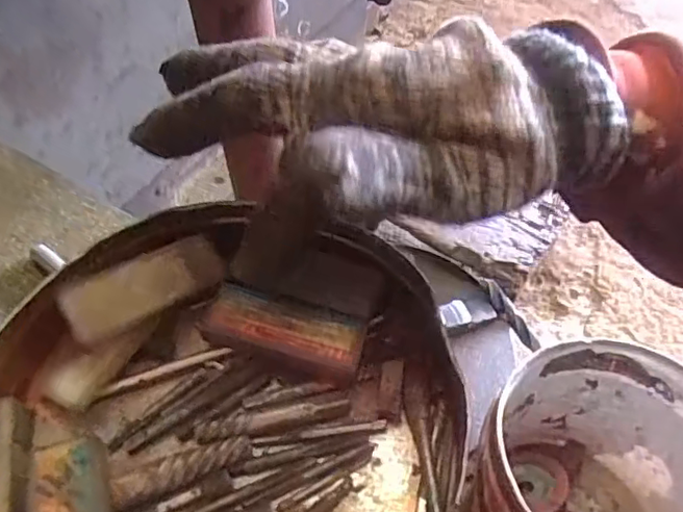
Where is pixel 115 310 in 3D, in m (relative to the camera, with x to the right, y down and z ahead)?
(-0.101, 0.024, 0.276)

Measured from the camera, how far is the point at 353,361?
0.282 meters

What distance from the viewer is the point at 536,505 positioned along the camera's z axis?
0.583m

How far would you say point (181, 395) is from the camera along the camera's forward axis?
28.9 cm

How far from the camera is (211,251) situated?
1.004ft

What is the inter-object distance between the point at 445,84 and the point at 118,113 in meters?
0.413

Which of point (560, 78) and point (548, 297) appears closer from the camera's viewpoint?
point (560, 78)

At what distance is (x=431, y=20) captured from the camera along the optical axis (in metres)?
0.985

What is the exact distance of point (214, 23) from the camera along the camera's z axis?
0.452 metres

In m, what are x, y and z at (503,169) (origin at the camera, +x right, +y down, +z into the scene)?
(0.060, -0.032, 0.230)

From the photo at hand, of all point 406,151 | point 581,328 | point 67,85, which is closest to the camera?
point 406,151

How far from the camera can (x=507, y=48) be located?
0.787 feet

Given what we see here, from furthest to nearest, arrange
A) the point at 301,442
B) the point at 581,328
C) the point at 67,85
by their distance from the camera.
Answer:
the point at 581,328, the point at 67,85, the point at 301,442

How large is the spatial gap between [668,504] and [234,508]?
1.558 feet

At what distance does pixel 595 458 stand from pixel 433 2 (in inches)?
29.06

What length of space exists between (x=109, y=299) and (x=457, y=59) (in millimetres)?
179

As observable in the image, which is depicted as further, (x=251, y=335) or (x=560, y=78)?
(x=251, y=335)

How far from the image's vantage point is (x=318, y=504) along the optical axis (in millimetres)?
262

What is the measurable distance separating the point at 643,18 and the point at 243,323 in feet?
3.387

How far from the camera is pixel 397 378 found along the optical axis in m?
0.294

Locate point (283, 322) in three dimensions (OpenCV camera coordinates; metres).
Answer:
(-0.027, 0.031, 0.292)

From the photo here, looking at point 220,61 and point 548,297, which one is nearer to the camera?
point 220,61

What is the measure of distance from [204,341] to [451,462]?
12.8 centimetres
